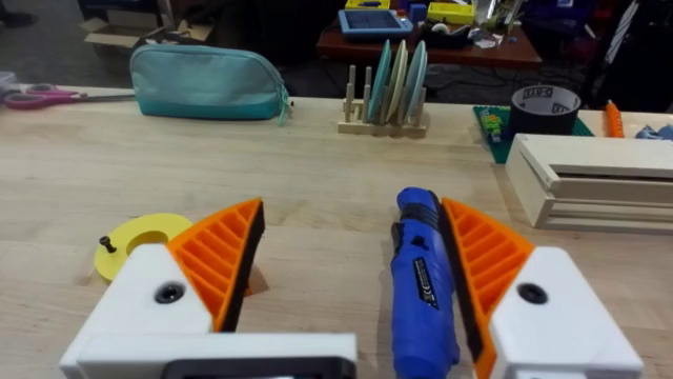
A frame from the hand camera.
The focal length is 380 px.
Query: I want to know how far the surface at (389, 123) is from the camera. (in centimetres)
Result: That's 55.1 cm.
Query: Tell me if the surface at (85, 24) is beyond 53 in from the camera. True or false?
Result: true
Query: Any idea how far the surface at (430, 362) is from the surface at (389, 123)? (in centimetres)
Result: Just about 36.2 cm.
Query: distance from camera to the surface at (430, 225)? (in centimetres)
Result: Approximately 35.6 cm.
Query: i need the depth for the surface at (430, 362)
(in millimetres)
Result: Roughly 251 mm from the viewpoint.
